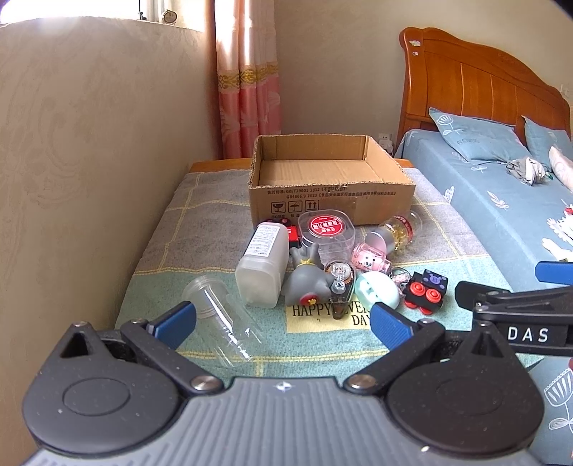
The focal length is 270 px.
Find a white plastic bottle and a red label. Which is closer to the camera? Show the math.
White plastic bottle: pixel (259, 272), depth ≈ 26.5 cm
Red label: pixel (323, 225), depth ≈ 35.4 cm
Depths: 26.5 < 35.4
Answer: white plastic bottle
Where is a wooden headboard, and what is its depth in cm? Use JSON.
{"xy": [452, 75], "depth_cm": 105.0}
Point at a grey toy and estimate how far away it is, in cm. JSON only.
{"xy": [309, 284], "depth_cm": 27.9}
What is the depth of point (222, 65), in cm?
67.8
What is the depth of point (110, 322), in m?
0.29
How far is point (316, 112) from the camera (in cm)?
138.9
